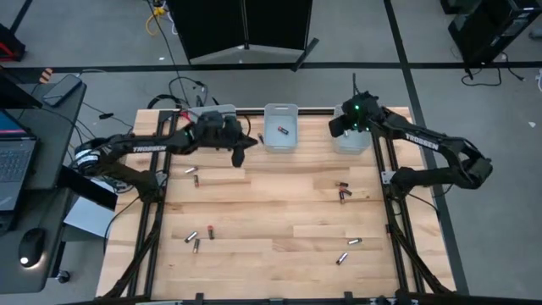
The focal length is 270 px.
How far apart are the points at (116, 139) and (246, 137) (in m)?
0.390
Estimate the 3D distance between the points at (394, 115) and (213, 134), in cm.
54.6
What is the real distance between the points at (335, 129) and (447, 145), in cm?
34.4
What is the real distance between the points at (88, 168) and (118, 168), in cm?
11.2
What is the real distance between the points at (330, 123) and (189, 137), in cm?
47.6
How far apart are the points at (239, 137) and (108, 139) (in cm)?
38.5
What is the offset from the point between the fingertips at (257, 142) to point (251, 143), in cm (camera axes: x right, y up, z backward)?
-1.9, -0.4, 2.4
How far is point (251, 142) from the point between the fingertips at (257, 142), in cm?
3.2
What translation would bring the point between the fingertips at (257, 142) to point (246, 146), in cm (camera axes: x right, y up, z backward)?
-3.9, -1.2, 2.4
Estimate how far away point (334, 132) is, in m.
0.946
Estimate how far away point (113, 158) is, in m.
0.692
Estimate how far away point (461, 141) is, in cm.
68.5
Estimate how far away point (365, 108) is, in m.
0.835
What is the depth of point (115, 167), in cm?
76.4
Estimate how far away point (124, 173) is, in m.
0.795
